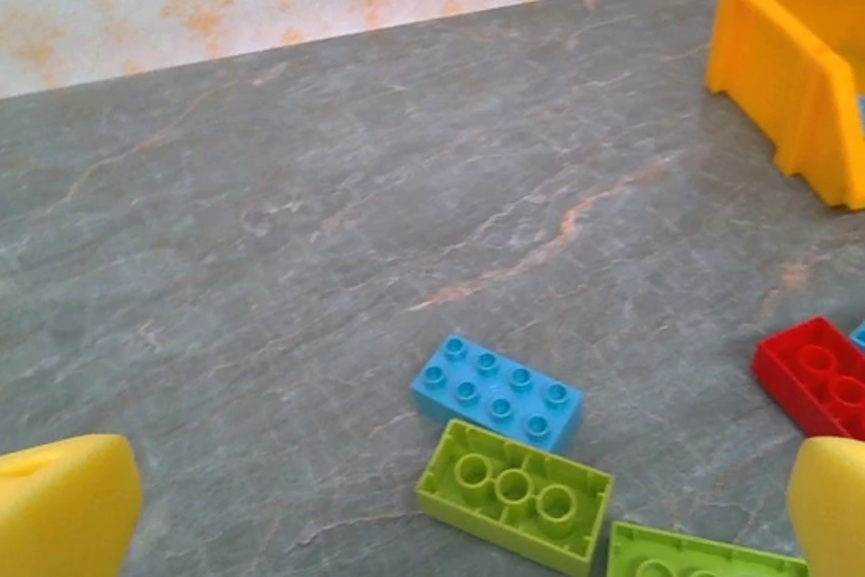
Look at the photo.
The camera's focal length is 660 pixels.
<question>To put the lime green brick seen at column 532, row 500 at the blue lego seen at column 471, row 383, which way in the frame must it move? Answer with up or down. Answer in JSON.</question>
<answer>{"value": "up"}</answer>
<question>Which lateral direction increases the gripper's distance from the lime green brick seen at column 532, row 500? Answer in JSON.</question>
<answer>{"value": "left"}</answer>
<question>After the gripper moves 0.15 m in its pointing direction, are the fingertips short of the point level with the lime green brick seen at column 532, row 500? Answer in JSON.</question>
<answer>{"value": false}</answer>
